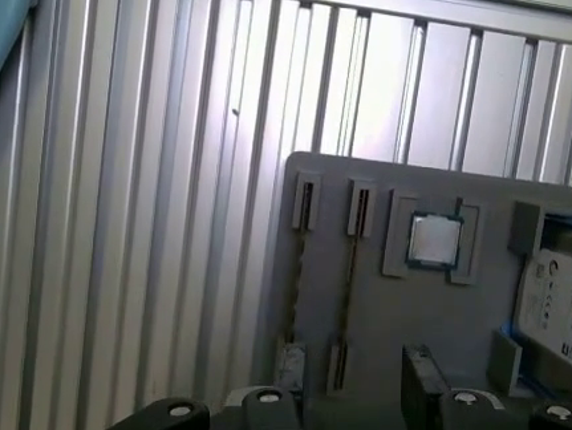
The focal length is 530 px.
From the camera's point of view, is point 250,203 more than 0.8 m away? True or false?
false
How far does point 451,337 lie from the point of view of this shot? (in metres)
Looking through the camera, point 451,337 is about 0.362 m away.
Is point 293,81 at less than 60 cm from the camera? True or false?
true
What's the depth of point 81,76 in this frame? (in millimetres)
From the viewpoint of this photo, point 81,76 is 357 mm away.
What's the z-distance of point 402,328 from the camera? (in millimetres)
Point 402,328 sits 362 mm from the camera.
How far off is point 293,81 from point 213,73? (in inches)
The actual distance between point 213,73 and point 293,81 is close to 2.1 in.
